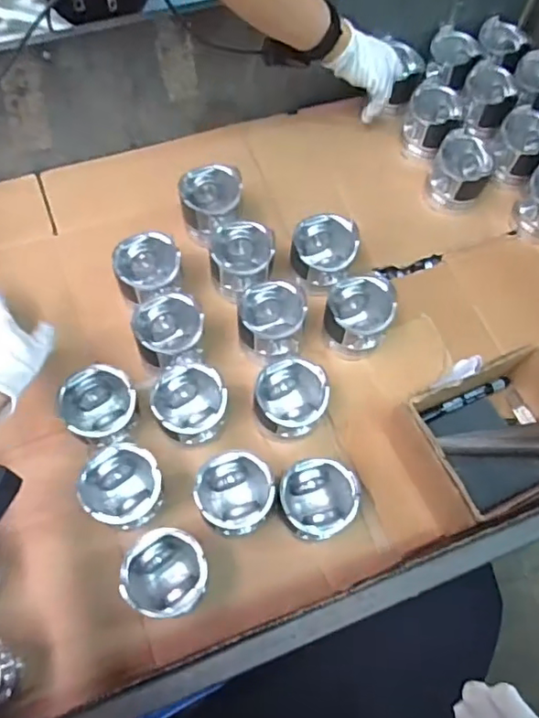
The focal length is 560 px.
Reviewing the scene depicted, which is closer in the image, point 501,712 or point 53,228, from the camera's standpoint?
point 501,712

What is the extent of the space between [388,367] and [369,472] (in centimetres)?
14.8

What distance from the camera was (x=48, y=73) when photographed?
0.714m

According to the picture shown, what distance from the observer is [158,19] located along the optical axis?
70.2cm

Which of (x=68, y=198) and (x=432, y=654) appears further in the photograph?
(x=68, y=198)

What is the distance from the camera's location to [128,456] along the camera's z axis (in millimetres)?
616

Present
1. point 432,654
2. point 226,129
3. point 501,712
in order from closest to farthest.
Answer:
point 501,712, point 432,654, point 226,129

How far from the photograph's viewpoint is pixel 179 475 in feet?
2.145

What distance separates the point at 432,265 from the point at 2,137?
24.35 inches

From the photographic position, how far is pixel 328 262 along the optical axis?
719mm

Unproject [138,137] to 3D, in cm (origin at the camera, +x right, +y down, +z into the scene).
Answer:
(-19.4, -32.8, 85.2)

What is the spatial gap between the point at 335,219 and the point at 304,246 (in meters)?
0.054

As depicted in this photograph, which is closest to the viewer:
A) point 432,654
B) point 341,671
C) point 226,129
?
point 341,671

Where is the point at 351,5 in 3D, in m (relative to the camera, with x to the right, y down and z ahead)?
(0.112, -0.478, 0.783)

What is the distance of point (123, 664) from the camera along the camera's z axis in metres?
0.560

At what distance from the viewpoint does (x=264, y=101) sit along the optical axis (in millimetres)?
882

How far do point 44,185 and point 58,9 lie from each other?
232mm

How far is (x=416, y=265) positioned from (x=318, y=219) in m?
0.197

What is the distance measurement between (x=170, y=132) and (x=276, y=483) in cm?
57.1

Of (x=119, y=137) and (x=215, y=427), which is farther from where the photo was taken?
(x=119, y=137)

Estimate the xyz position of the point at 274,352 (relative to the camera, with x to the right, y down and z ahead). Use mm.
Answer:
(6, -7, 692)

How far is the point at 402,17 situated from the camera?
83.9cm

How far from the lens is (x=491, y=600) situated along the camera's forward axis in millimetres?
605
